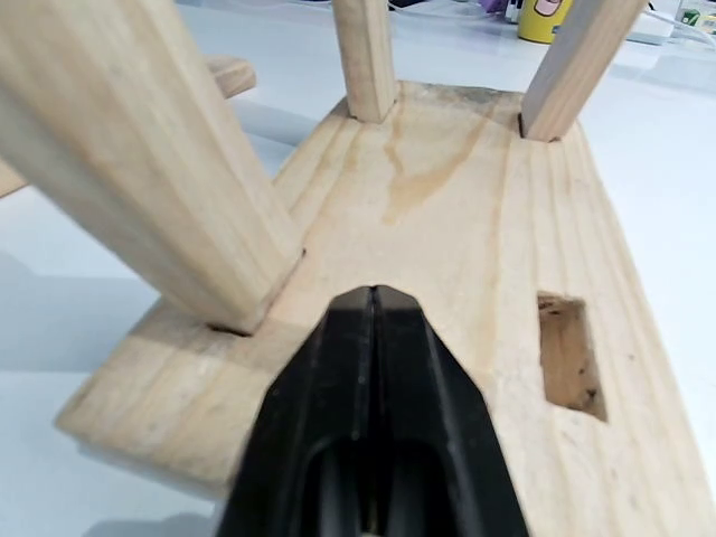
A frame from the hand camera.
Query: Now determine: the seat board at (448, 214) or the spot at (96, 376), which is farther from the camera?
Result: seat board at (448, 214)
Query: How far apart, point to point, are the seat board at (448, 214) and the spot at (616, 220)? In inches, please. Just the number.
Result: 2.6
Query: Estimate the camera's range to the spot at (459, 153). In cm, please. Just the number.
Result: 16.5
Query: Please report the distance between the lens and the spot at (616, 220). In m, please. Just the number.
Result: 0.133
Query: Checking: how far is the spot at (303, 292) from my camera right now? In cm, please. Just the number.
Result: 10.6
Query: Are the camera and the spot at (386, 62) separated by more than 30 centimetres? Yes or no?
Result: No.
